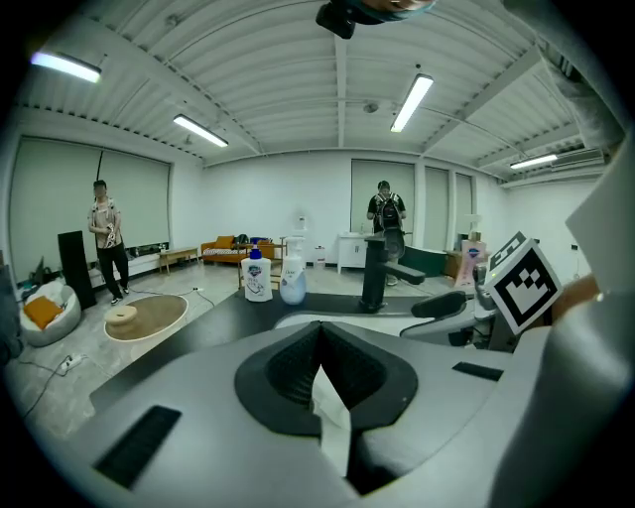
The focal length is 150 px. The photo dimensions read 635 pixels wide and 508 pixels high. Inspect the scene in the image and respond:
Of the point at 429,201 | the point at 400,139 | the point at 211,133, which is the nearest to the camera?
the point at 211,133

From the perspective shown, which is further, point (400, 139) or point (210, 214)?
point (210, 214)

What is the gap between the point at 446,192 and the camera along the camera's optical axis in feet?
10.005

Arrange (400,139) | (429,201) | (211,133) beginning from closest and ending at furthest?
(211,133) → (400,139) → (429,201)

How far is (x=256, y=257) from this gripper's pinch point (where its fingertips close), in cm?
29.9

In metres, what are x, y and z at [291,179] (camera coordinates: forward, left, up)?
(3.315, 0.637, 1.664)

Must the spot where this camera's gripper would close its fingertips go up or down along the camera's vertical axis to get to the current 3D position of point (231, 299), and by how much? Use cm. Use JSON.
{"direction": "down", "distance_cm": 8.3}

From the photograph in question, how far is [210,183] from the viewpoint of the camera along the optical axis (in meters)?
3.485

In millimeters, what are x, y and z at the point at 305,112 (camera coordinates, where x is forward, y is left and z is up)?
(2008, 223, 2320)

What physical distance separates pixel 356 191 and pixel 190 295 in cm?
370.9

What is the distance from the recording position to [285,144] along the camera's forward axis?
9.923 ft

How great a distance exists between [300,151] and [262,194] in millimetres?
1392

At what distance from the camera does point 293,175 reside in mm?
3295

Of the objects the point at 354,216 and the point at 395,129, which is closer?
the point at 395,129

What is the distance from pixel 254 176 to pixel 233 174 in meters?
0.650

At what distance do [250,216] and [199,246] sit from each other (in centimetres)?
186.8

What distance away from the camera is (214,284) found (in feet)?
7.164

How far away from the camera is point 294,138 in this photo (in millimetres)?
2868

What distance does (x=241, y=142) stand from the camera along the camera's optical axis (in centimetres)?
280.8

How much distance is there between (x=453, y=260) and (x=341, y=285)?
2.394 metres

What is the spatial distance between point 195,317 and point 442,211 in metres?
5.150

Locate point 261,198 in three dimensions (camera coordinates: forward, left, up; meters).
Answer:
(3.449, 1.393, 1.245)

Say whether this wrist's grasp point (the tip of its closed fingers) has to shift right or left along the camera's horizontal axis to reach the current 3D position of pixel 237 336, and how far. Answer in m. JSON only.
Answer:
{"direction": "left", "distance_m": 0.157}

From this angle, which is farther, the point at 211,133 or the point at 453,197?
the point at 453,197

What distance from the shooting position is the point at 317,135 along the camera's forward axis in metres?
2.751

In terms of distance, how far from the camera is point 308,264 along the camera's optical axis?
3.584m

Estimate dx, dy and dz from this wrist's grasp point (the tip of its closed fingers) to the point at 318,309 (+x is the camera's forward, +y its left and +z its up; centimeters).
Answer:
(24.7, 0.6, -9.4)
